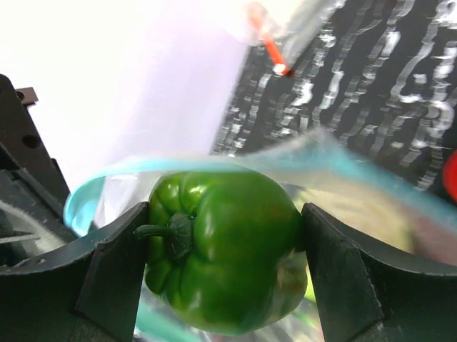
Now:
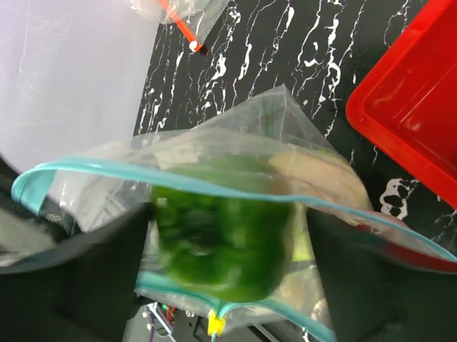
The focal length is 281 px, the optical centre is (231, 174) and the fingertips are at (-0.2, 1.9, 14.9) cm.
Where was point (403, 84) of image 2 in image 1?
out of view
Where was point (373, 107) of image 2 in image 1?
out of view
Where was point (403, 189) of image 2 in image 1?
out of view
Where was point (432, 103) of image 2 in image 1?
out of view
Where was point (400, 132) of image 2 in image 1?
out of view
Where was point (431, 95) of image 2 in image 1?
out of view
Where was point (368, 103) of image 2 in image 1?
out of view
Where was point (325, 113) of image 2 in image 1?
[422, 162]
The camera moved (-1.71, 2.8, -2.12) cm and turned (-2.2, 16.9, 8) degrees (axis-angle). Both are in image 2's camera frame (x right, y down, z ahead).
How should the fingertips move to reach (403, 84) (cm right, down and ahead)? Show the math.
Same point in image 1: out of view, so can't triangulate
Estimated depth ≈ 21.8 cm
Right of the camera ≈ 13.6 cm
Down from the camera ≈ -7.1 cm
From the fingertips = (right, down, depth) − fingertips = (13.6, -7.1, 21.8) − (-0.2, 1.9, 14.9) = (13.8, -9.0, 6.9) cm
Between the fingers? no
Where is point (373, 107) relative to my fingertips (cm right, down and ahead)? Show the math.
Same point in image 1: out of view, so can't triangulate
Estimated depth ≈ 21.8 cm
Right of the camera = (x − centre x) × depth ÷ focal length = (373 − 231) × 21.8 ÷ 281 = 11.0 cm
Down from the camera = (y − centre y) × depth ÷ focal length = (107 − 174) × 21.8 ÷ 281 = -5.2 cm
From the fingertips = (right, down, depth) − fingertips = (11.0, -5.2, 21.8) − (-0.2, 1.9, 14.9) = (11.2, -7.1, 6.9) cm
Between the fingers? no
